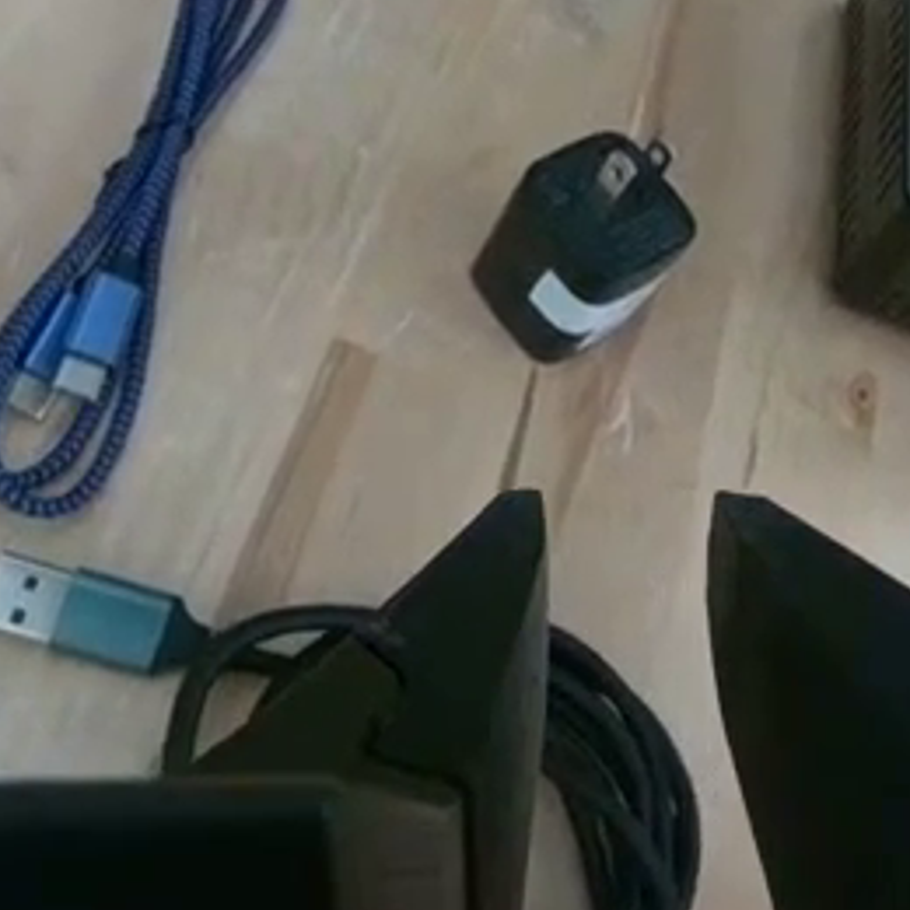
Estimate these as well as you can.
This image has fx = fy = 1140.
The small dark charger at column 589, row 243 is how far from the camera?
0.232 m.
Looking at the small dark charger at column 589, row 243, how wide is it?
0.048 m.
